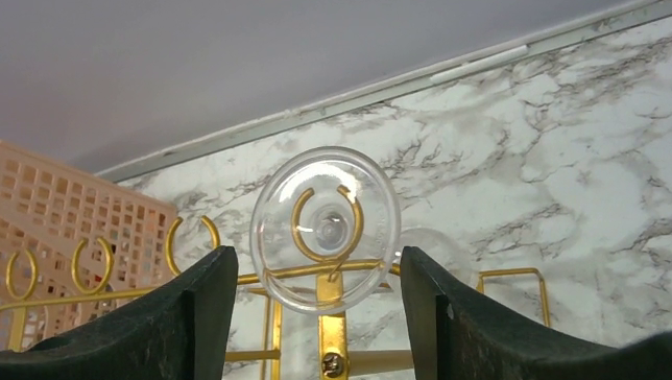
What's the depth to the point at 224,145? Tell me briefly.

Roughly 74.2 cm.

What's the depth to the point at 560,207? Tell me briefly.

Roughly 46.7 cm.

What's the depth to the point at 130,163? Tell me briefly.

Roughly 84.9 cm.

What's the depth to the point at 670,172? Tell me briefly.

Roughly 43.0 cm.

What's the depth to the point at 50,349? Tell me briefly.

Roughly 7.0 cm.

